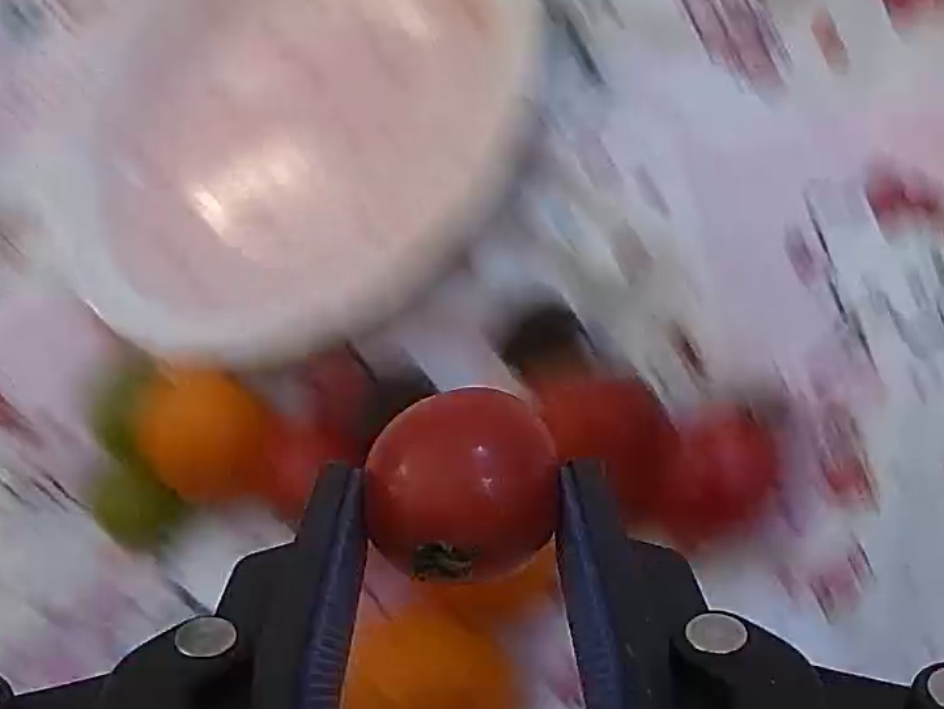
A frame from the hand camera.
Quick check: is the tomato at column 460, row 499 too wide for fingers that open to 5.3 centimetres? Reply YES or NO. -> NO
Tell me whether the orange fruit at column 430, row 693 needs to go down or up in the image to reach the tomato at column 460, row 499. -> Up
